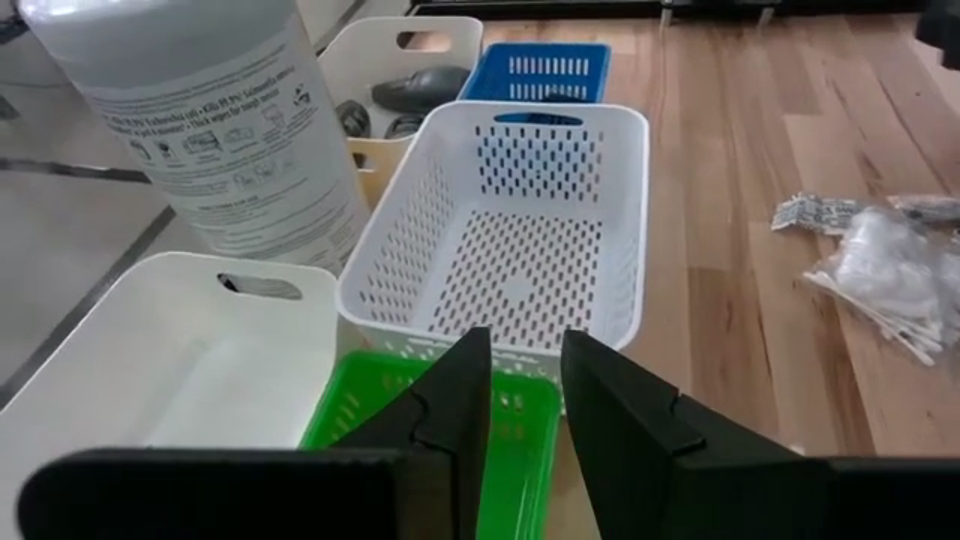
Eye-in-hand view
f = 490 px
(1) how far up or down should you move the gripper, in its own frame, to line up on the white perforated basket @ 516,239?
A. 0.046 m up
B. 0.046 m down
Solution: B
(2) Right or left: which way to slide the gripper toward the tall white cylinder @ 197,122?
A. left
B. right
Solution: A
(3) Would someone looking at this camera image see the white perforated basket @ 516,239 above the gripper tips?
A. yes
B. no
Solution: A
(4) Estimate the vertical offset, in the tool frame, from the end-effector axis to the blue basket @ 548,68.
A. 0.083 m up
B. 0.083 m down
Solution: A
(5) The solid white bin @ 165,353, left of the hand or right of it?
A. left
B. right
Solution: A
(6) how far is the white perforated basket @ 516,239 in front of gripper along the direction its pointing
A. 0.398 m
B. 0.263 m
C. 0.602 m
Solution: B
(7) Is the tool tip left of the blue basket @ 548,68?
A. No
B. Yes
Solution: B
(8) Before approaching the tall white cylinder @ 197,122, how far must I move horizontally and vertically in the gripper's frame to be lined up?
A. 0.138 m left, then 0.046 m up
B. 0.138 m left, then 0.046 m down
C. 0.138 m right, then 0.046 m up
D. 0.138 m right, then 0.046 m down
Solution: A
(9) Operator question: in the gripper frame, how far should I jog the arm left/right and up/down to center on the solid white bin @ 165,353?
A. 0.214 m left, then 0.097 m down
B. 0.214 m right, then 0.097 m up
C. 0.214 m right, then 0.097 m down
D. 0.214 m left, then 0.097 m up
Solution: A
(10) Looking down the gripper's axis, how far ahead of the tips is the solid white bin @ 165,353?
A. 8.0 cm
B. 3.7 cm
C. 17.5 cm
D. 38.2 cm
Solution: C
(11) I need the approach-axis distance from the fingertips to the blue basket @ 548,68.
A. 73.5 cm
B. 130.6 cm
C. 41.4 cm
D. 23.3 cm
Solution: C
